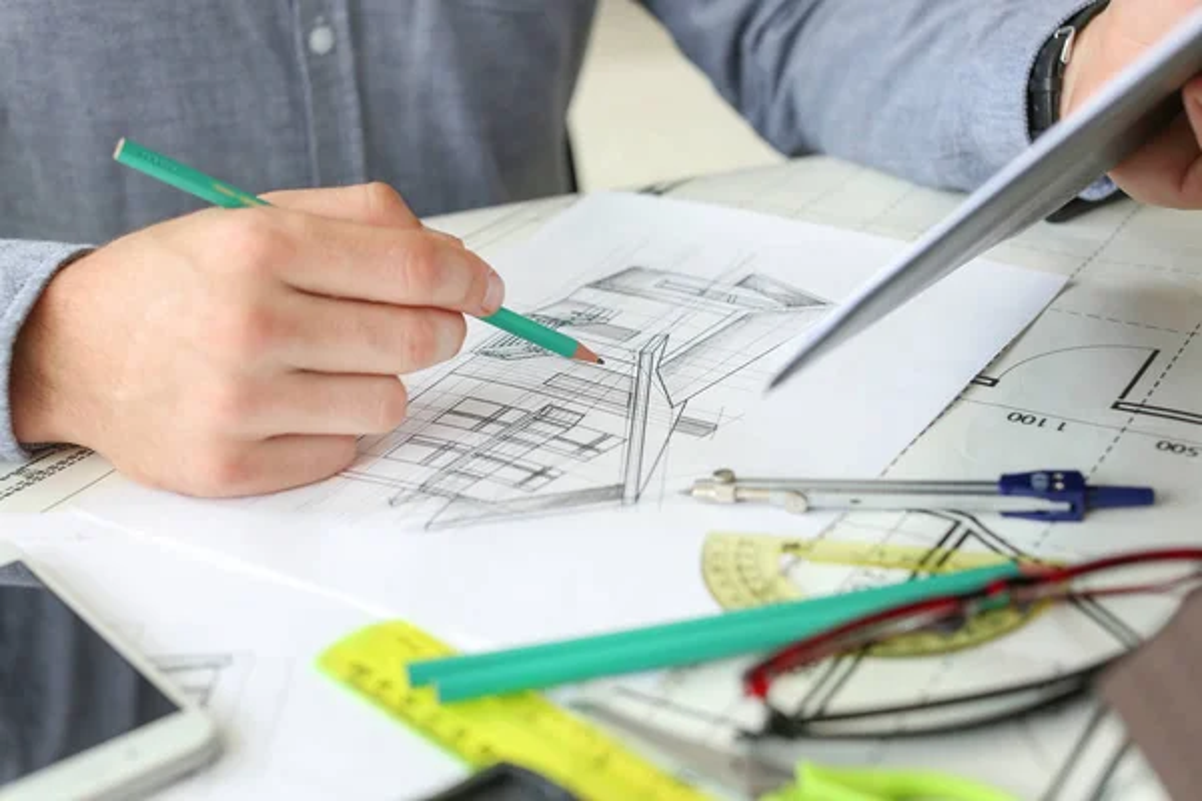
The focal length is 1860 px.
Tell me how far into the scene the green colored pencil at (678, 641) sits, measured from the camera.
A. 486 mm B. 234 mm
A. 486 mm
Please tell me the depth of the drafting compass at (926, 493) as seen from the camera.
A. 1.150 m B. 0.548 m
B. 0.548 m
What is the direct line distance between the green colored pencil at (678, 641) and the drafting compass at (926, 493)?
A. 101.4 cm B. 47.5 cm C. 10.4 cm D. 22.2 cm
C. 10.4 cm
